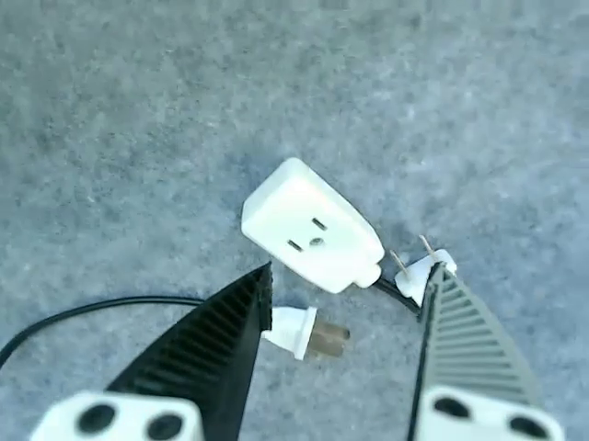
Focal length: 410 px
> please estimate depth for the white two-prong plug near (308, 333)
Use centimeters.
17.1 cm
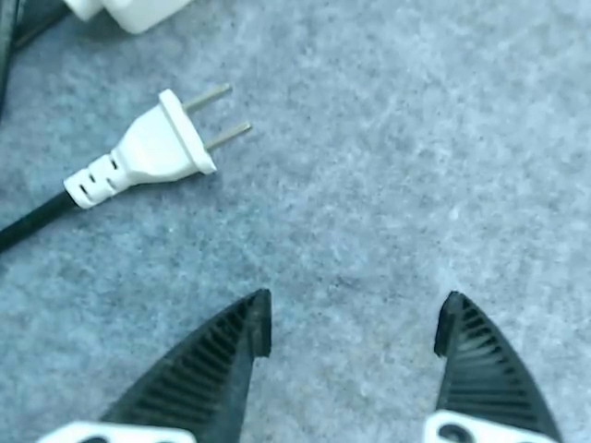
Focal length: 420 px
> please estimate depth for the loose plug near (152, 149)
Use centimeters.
11.2 cm
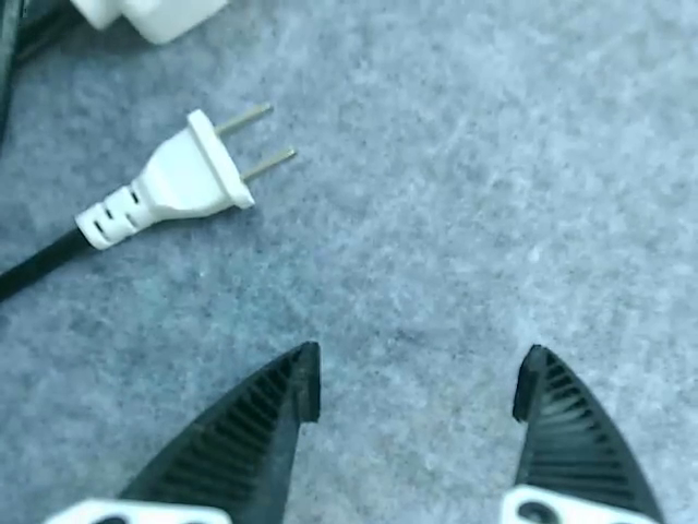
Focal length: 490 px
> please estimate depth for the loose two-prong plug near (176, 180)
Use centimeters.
11.3 cm
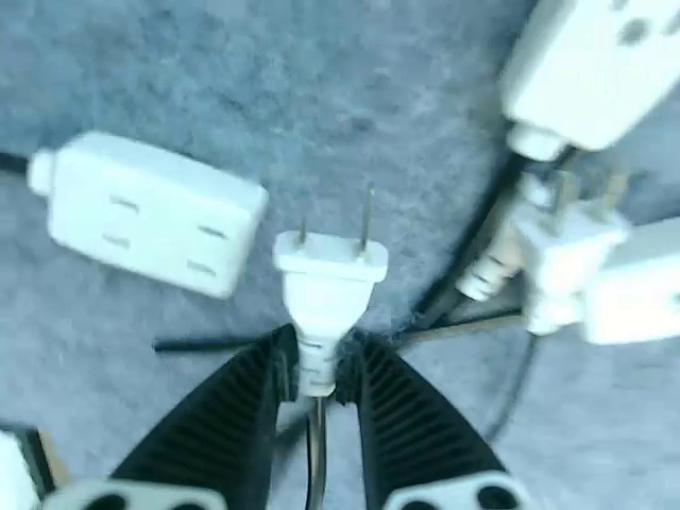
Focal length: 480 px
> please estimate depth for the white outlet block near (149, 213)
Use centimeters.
11.5 cm
